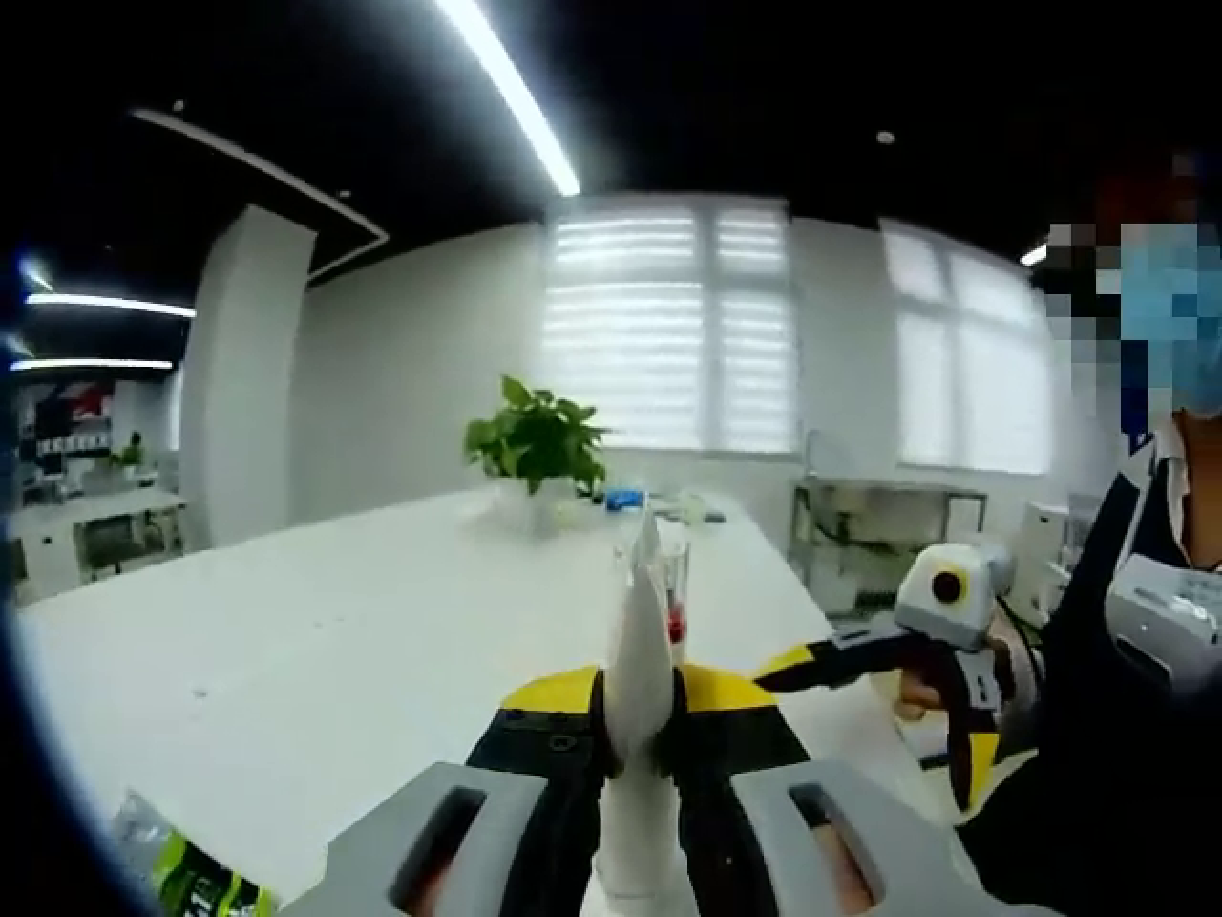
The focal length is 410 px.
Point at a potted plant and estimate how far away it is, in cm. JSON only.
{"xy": [541, 444], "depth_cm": 91.5}
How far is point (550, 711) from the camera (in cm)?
8.4
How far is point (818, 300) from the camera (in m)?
2.169
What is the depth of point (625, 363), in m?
2.387
